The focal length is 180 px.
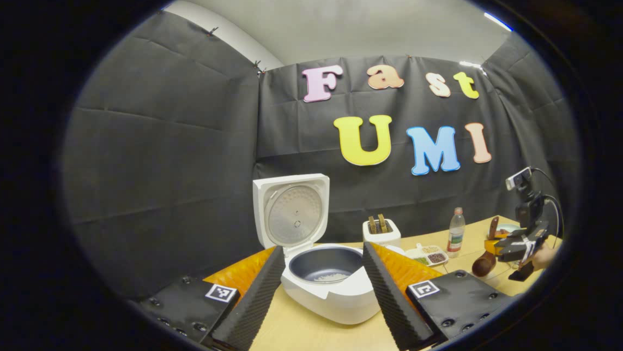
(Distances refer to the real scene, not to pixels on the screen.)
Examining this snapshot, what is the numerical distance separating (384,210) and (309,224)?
21.80 inches

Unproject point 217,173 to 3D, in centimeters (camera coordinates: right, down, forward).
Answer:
(-50.3, -0.7, 82.9)

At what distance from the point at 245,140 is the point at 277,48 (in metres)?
2.46

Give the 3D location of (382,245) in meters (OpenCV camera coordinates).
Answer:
(0.250, 0.284, 0.535)

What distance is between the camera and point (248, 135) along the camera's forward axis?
1.07 m

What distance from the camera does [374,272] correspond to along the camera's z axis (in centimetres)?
10.3

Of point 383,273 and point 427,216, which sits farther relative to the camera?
point 427,216

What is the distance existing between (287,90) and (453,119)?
1188 millimetres

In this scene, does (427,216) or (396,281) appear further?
(427,216)

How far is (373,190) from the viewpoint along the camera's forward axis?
3.070 ft

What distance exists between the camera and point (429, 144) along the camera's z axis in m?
0.86

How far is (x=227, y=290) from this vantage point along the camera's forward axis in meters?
0.07

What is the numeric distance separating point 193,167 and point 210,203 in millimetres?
218

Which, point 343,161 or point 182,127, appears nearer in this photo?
point 182,127

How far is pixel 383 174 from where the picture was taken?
3.033 ft

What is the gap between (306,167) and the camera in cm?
102.5

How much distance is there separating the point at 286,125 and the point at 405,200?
902 millimetres

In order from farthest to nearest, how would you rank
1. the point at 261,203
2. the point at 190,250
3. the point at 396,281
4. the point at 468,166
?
1. the point at 468,166
2. the point at 190,250
3. the point at 261,203
4. the point at 396,281

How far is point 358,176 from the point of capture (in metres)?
0.95

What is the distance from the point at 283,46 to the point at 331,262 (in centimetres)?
324.1

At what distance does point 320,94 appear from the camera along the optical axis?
1051 mm

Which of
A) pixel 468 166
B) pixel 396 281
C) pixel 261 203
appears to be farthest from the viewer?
pixel 468 166

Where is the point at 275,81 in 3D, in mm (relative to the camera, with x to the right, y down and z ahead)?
(-289, -825, 1143)
